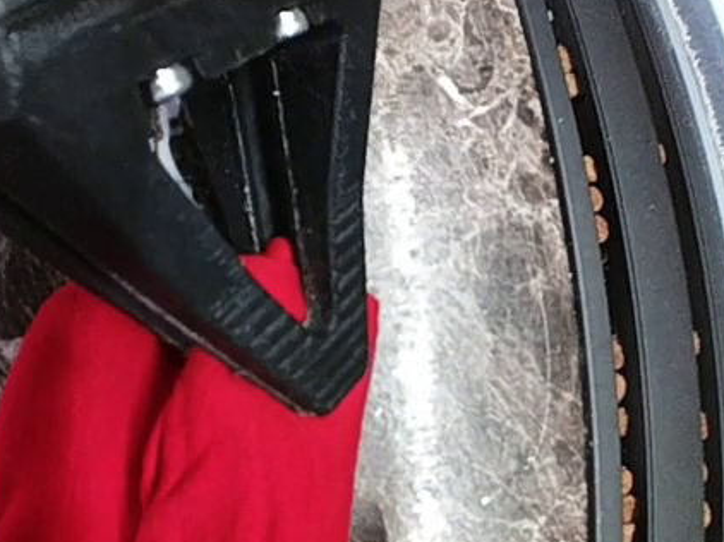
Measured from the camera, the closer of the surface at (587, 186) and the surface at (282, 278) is the surface at (282, 278).
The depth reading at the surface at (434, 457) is 12.3 cm.
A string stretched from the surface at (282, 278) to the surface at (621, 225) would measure 9.9 cm.
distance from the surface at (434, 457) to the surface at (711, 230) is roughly 10.9 cm
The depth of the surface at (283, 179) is 9.5 cm.
